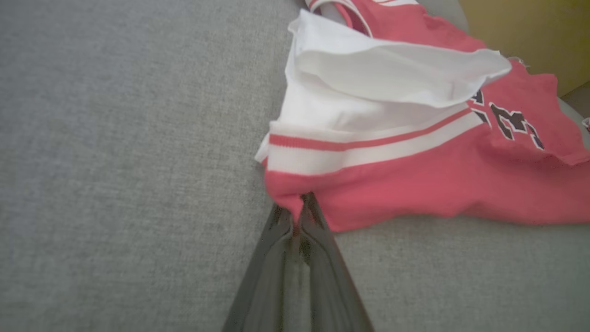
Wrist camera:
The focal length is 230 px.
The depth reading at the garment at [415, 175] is 12.3 cm.
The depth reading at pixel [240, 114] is 11.4 cm.
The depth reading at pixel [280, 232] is 7.7 cm.
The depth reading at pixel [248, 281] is 6.1 cm.
